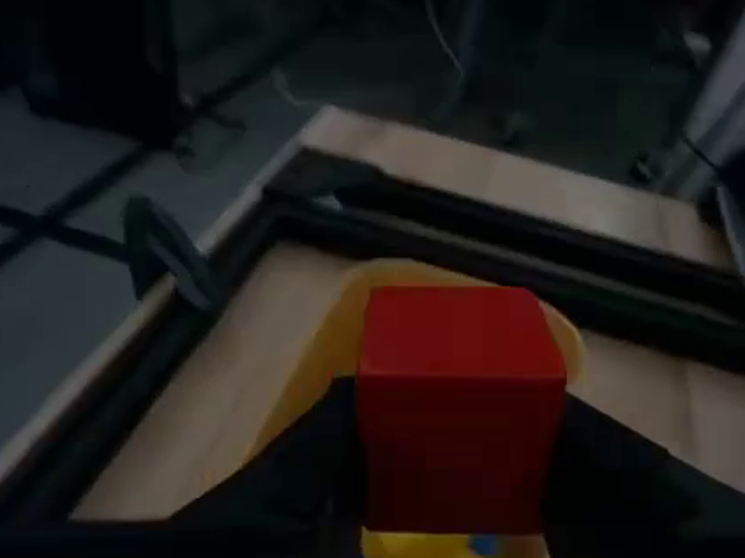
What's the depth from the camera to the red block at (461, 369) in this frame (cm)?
I'd estimate 8.2 centimetres.
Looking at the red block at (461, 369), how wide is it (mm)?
roughly 30 millimetres
